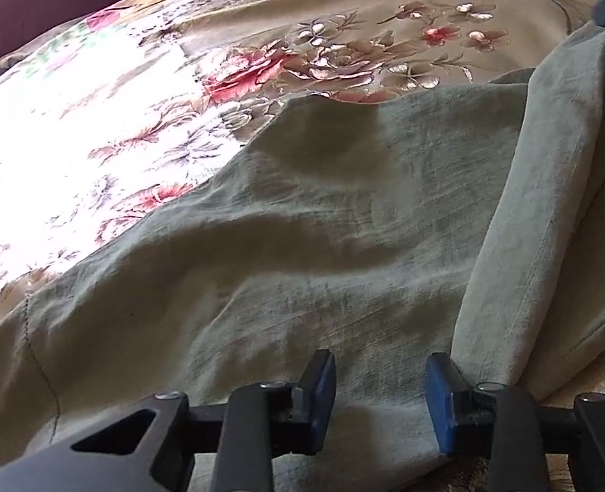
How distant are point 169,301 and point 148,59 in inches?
17.92

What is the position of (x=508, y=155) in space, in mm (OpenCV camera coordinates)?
(107, -48, 231)

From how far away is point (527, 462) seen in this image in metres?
0.07

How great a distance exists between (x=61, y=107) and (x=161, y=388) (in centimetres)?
52.3

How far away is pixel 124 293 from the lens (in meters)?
0.22

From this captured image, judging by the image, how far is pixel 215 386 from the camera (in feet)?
0.58

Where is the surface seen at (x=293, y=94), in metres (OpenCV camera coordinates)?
(-0.009, -0.123, 0.375)

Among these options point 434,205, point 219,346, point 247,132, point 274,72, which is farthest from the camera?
point 274,72

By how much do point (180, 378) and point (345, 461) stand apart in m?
0.08

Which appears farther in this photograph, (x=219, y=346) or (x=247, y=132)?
(x=247, y=132)

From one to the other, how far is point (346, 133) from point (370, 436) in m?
0.17

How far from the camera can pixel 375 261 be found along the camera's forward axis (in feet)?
0.67

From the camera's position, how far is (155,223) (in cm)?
23.8

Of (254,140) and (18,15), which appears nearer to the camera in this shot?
(254,140)

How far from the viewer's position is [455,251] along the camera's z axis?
7.72 inches

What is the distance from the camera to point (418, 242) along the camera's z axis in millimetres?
203

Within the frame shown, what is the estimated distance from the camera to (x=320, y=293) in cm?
19.3

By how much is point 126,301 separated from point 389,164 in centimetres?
15.1

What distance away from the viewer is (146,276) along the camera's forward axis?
22.2cm

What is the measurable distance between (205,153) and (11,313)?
0.581 feet

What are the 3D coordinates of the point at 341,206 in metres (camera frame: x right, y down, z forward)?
(0.019, -0.019, 0.233)

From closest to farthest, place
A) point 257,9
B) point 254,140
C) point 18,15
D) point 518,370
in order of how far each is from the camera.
1. point 518,370
2. point 254,140
3. point 257,9
4. point 18,15

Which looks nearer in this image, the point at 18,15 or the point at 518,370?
the point at 518,370
